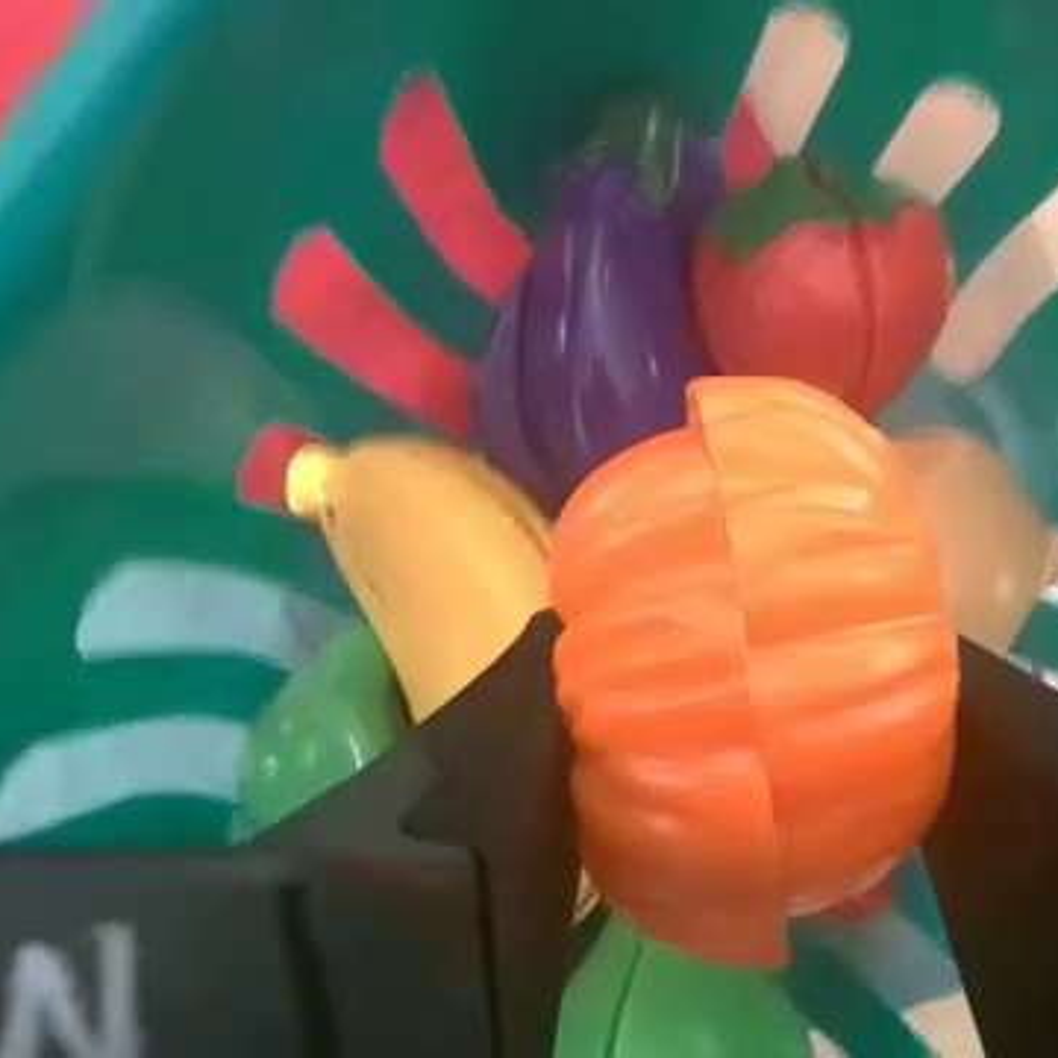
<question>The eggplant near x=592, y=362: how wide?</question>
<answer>0.033m.</answer>
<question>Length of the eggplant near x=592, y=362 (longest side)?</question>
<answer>0.068m.</answer>
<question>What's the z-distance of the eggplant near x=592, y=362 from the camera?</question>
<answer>0.158m.</answer>
